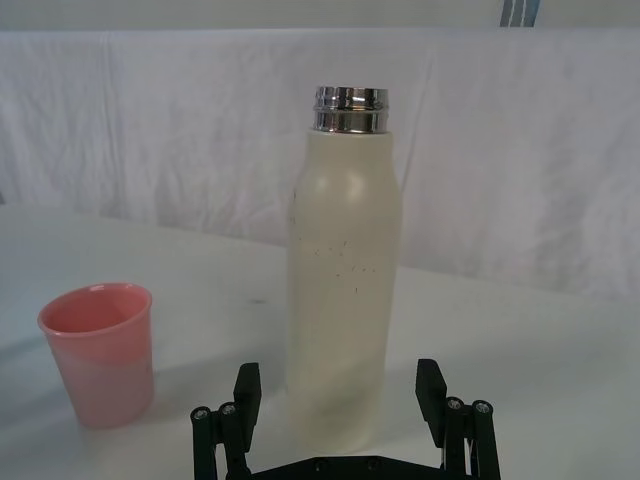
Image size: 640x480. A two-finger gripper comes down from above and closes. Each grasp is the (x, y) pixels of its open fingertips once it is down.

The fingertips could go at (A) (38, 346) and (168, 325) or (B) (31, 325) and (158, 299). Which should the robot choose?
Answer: A

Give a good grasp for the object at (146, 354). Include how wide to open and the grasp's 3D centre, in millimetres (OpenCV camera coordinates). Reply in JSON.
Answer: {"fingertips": [[27, 361], [170, 323]], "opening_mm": 89, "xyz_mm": [-153, 67, 275]}

